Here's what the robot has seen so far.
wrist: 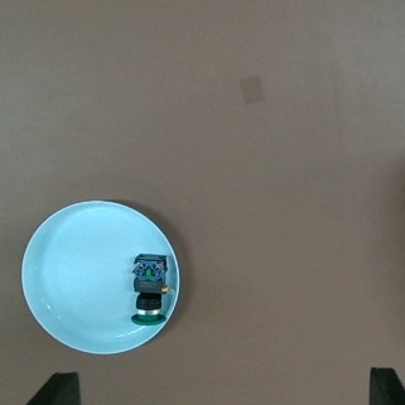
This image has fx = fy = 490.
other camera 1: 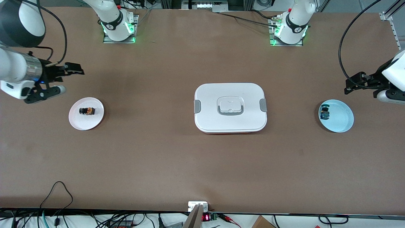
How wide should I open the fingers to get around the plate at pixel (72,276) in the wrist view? 185 mm
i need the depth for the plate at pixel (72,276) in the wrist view 584 mm
